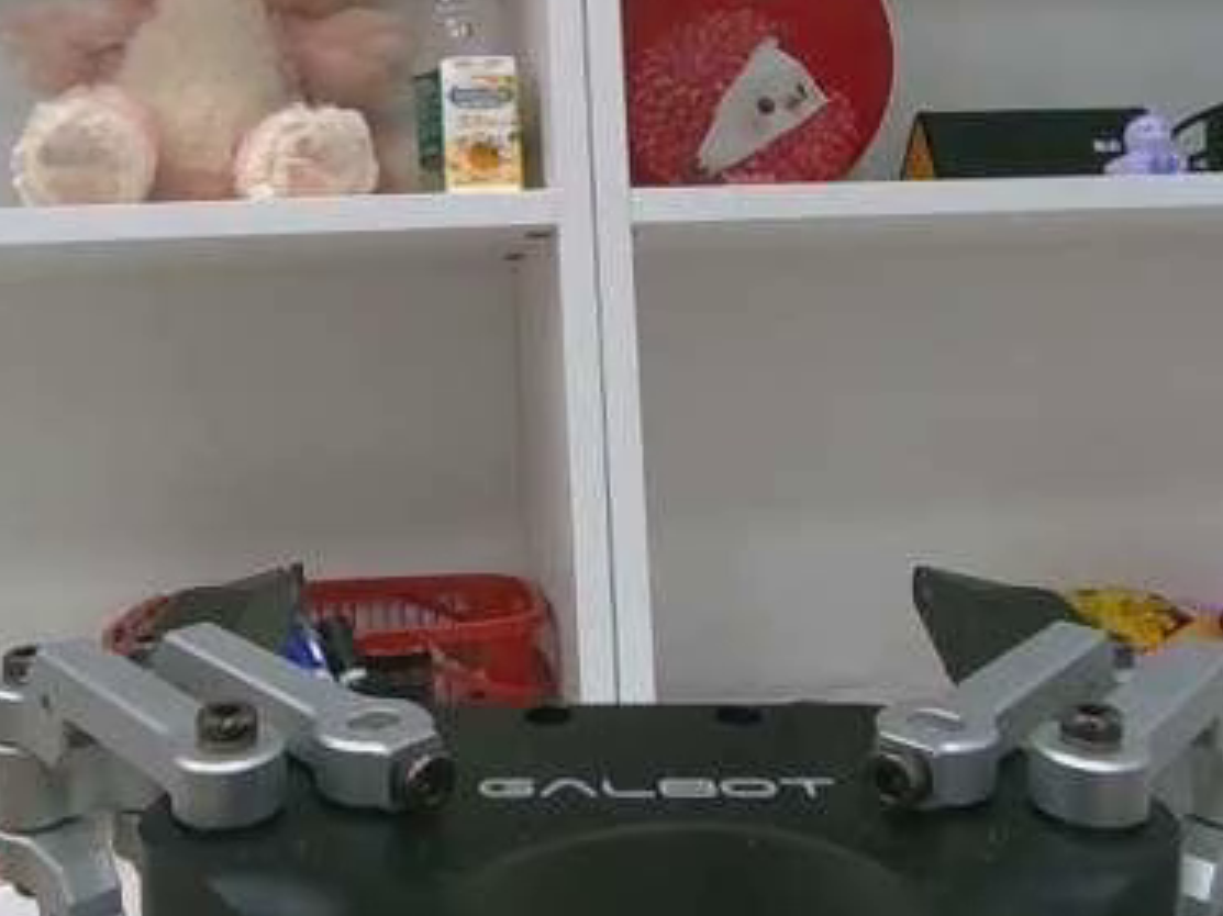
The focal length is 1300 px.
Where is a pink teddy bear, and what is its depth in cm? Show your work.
Position in the image: (229, 70)
Edge pixels: (4, 23), (370, 9)
Span in the image = √((370 - 4)² + (23 - 9)²) = 366 px
Real span ≈ 20.8 cm
Depth = focal length · real span / span in the image = 1300 · 20.8 / 366 = 73.9 cm
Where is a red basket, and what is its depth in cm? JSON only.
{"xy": [473, 657], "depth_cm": 69.5}
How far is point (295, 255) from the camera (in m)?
0.73
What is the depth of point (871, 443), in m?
0.90
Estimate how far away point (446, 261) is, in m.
0.83
